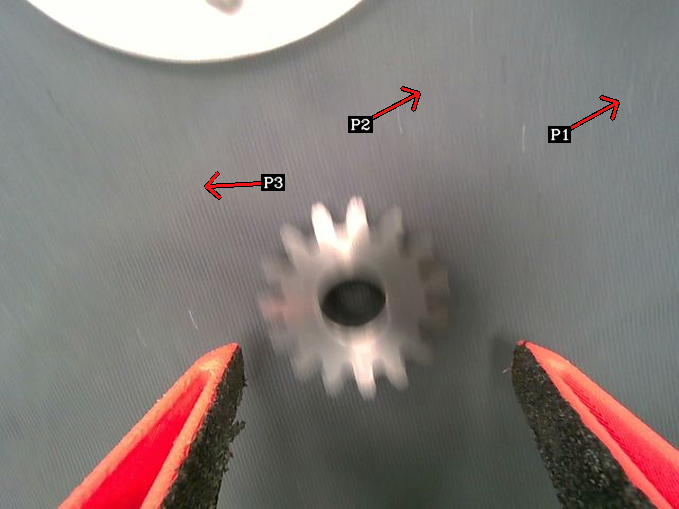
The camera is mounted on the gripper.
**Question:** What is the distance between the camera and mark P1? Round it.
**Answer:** Mark P1 lies at roughly 4 in from the camera.

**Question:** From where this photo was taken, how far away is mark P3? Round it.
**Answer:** In this image, the depth of mark P3 is roughly 4 in.

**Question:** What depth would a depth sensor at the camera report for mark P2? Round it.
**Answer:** Mark P2 sits 4 in from the camera.

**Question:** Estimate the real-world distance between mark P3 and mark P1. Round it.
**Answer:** The segment joining mark P3 and mark P1 has a length of 4 in.

